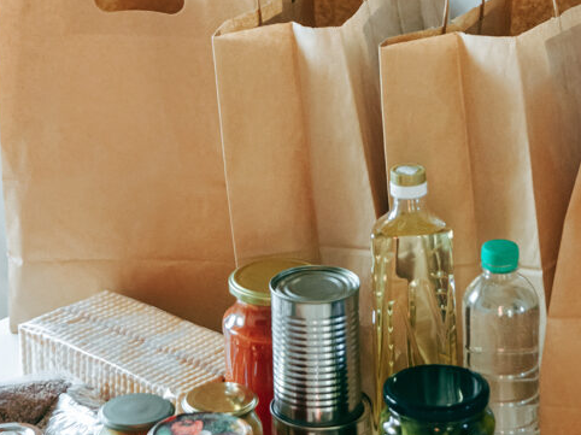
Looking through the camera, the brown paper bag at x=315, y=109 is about 1.7 meters away.
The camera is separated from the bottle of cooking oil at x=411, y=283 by 1.6 meters.
